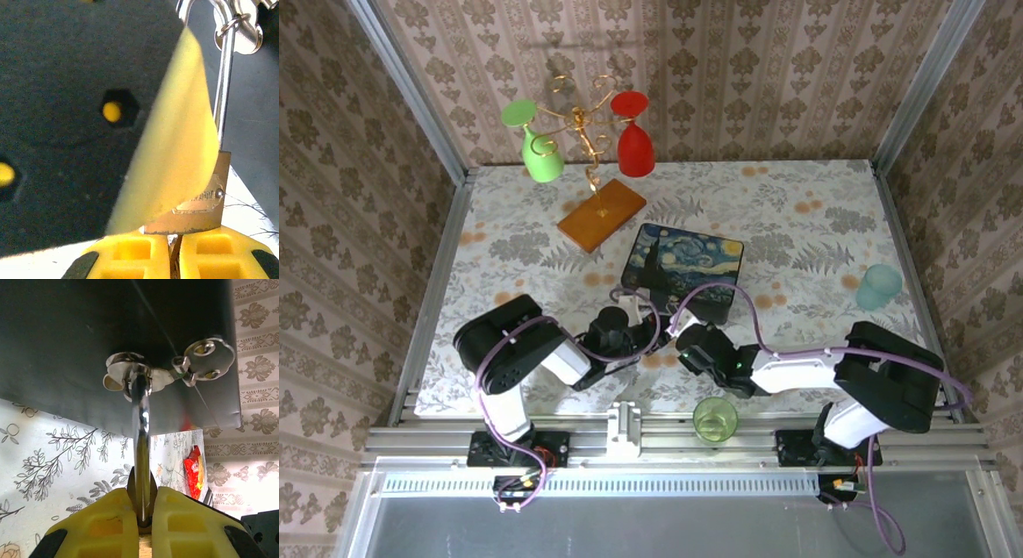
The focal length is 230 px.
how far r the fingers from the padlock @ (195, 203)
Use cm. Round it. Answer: 3 centimetres.
